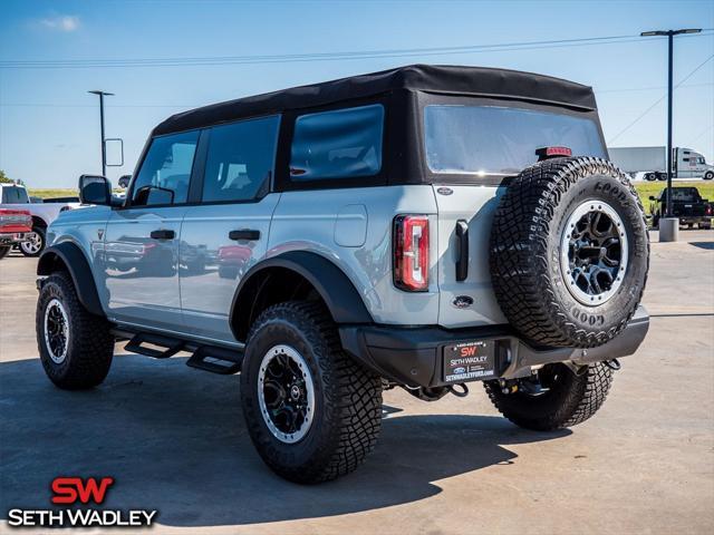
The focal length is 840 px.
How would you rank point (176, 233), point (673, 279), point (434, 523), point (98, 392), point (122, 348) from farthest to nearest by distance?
1. point (673, 279)
2. point (122, 348)
3. point (98, 392)
4. point (176, 233)
5. point (434, 523)

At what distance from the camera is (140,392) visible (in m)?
6.53

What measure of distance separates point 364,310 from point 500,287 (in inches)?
25.8

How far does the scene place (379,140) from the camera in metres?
4.17

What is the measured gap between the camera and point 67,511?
13.0 ft

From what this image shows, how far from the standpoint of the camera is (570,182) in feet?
12.7

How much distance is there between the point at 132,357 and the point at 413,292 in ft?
16.2

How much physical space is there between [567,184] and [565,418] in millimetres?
1927

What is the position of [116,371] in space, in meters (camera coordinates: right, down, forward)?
(-2.12, 0.92, 7.39)

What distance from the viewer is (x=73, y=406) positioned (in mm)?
6027

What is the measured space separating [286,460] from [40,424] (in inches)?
83.0

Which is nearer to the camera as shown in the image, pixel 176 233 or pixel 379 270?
pixel 379 270

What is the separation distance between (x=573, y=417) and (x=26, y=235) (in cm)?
1784

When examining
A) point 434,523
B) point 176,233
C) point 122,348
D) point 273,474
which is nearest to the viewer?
point 434,523

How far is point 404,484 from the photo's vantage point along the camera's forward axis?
14.2ft

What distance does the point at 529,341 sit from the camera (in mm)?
4086

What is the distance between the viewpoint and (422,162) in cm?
400

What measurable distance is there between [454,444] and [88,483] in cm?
213

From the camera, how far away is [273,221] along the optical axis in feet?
15.1

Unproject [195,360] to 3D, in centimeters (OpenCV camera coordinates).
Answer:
(-100, 58, 520)

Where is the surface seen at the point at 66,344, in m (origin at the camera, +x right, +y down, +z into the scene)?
(-2.25, 0.60, 6.49)

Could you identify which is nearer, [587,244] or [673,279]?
[587,244]

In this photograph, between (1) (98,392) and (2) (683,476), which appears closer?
(2) (683,476)
